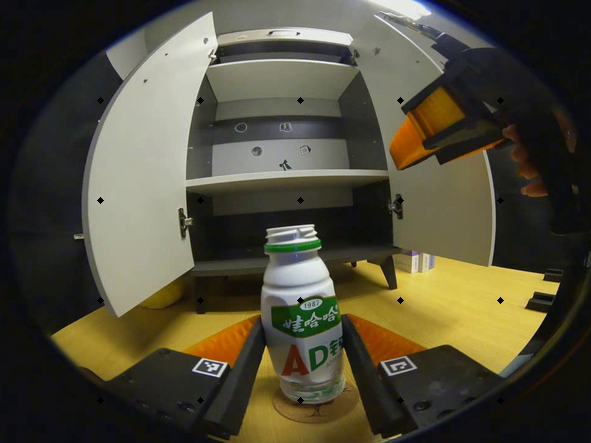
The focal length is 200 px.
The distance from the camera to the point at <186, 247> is 35 cm.
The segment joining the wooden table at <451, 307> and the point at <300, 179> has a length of 47 cm.
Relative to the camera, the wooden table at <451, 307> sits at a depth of 29 cm.
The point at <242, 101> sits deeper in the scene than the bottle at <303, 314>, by 52 cm.
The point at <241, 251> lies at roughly 54 cm from the camera.
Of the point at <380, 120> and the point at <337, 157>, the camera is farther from the point at <337, 157>.
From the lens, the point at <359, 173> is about 40 cm away.
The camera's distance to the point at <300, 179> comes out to 41 cm.
